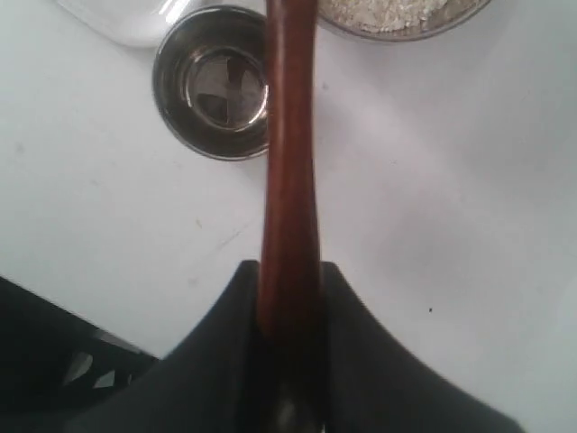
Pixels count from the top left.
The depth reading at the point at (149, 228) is 28.8 cm.
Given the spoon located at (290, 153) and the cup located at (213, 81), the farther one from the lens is the cup.
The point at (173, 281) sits 29.6 cm from the camera.
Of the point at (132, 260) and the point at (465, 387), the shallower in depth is the point at (132, 260).
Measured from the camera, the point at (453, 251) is 32.3 cm away.
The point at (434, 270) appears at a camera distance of 32.3 cm.
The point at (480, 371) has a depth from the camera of 34.1 cm.
